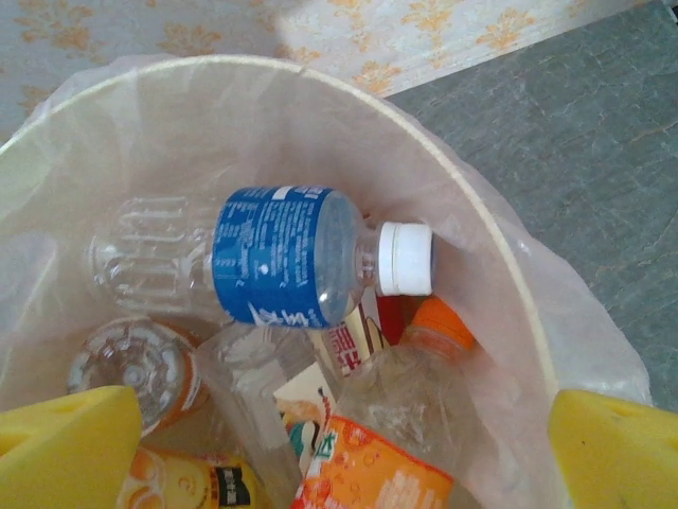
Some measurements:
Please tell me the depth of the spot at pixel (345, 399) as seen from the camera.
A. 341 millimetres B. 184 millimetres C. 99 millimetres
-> B
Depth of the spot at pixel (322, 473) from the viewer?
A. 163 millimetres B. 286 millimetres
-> A
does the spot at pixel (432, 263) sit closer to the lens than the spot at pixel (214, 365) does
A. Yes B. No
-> A
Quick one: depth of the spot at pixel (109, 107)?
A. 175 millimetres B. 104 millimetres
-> A
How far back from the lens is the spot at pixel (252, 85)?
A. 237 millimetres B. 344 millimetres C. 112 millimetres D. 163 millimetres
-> D
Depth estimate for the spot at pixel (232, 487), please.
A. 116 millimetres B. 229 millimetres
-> B
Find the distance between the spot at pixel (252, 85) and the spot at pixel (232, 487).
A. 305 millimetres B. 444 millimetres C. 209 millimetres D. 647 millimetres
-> C
